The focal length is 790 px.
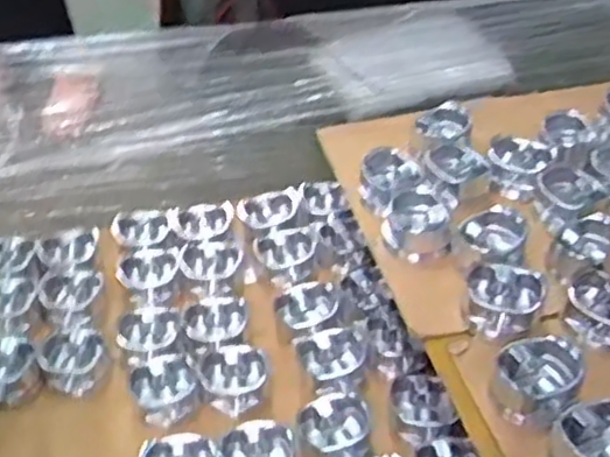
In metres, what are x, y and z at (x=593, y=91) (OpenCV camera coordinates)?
(0.356, -0.169, 1.004)

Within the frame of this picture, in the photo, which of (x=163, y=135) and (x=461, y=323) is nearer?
(x=461, y=323)

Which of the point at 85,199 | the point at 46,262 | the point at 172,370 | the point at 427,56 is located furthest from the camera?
the point at 427,56

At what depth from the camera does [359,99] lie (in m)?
1.083

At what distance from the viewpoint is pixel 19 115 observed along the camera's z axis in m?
0.952

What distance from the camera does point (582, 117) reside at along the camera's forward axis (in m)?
1.002

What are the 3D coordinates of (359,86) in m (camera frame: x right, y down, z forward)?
(0.073, -0.189, 1.064)

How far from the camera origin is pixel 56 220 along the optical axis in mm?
1085

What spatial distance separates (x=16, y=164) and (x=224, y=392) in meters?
0.421

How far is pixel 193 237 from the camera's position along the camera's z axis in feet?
3.346

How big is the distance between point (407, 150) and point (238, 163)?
23.8cm

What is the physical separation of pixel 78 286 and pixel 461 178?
1.558 ft

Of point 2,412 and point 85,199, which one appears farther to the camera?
point 85,199

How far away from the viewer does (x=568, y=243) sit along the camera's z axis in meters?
0.829

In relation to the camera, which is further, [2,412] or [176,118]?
[176,118]

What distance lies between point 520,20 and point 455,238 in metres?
0.459

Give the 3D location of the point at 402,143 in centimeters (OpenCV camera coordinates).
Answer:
(12.0, -10.4, 98.5)

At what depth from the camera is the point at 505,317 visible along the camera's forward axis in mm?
754

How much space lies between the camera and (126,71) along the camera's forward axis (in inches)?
37.29

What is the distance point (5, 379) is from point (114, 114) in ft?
1.169

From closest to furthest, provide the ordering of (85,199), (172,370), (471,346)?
(471,346), (172,370), (85,199)

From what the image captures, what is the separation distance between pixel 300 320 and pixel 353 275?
0.313 feet

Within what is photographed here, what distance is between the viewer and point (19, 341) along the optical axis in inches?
34.11
